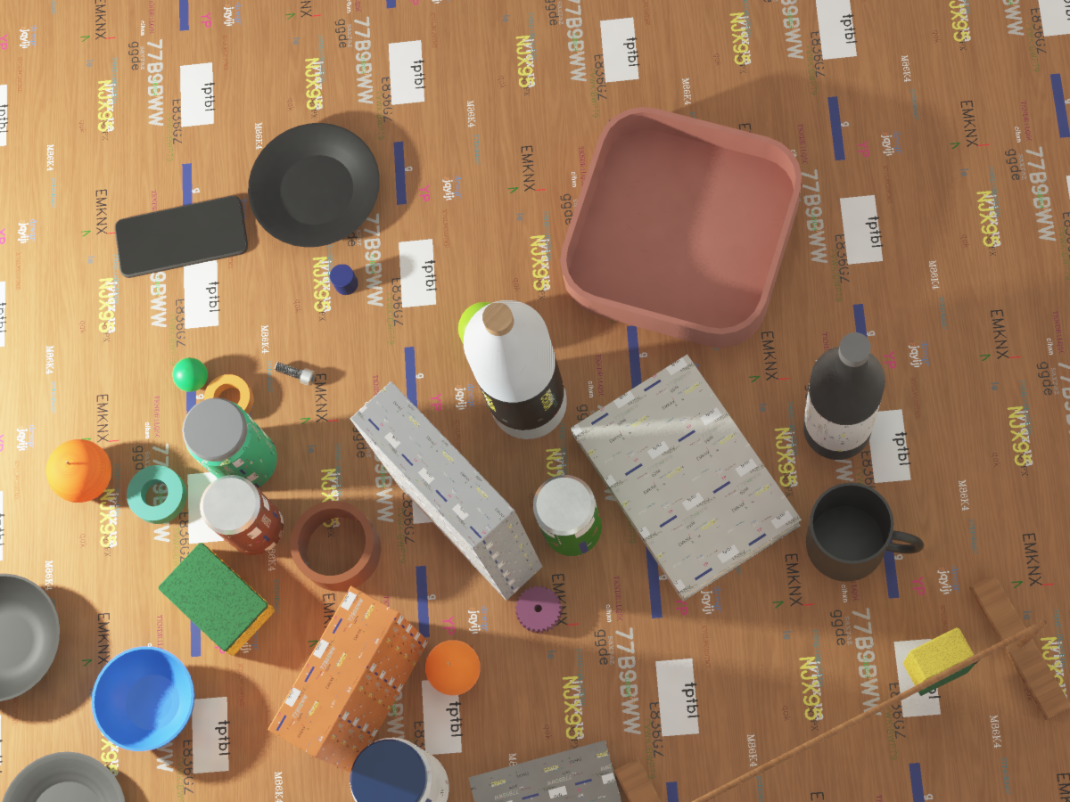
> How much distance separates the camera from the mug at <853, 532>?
2.08m.
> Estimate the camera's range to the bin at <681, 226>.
2.20m.
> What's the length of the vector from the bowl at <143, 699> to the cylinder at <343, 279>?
0.53m.
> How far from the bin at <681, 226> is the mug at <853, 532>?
0.41m.
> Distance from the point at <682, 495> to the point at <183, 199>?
0.71m.
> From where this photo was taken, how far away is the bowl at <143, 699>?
2.11m.
